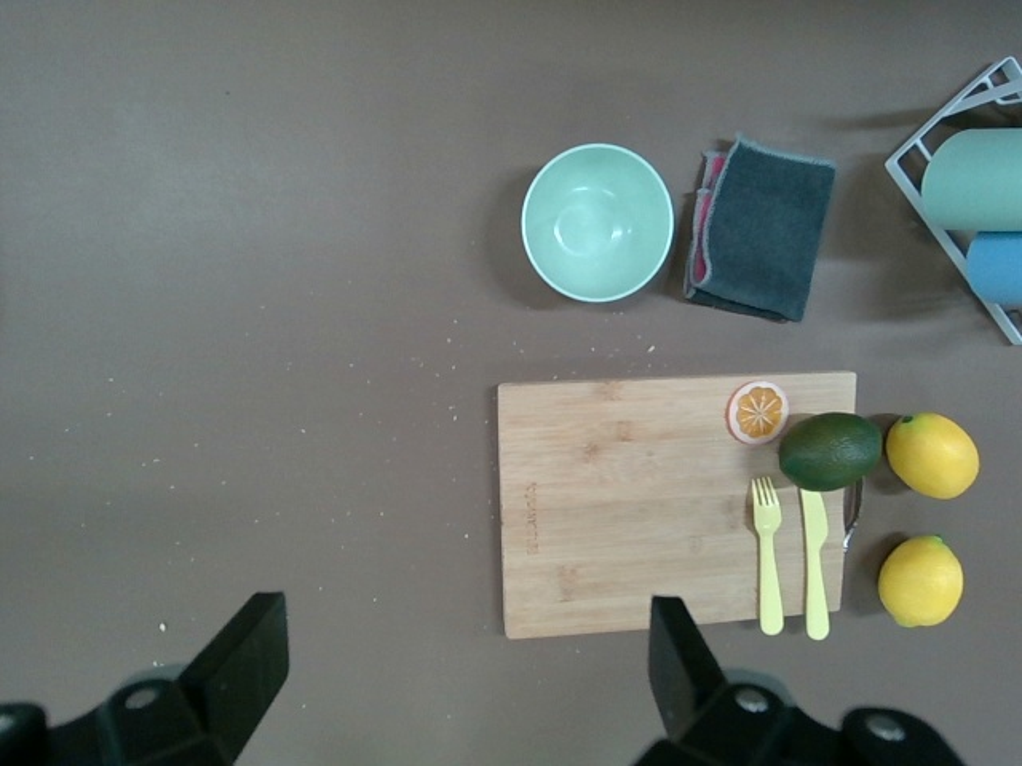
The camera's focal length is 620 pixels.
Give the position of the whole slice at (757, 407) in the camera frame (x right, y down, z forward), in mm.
(217, 20, 552)
